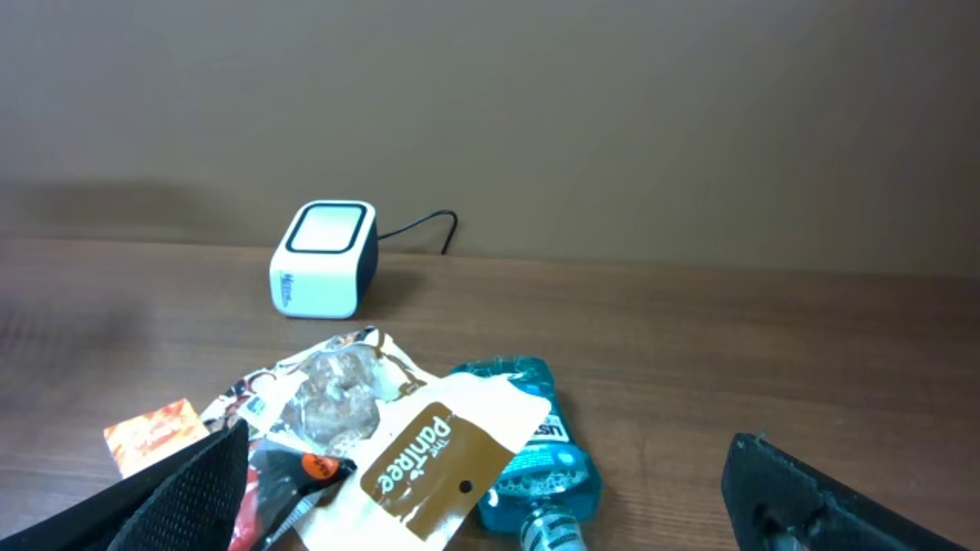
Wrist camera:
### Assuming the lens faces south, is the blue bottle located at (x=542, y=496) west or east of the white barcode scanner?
west

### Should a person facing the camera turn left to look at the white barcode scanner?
no

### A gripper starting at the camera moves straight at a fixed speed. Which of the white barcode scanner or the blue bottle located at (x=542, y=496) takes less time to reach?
the blue bottle

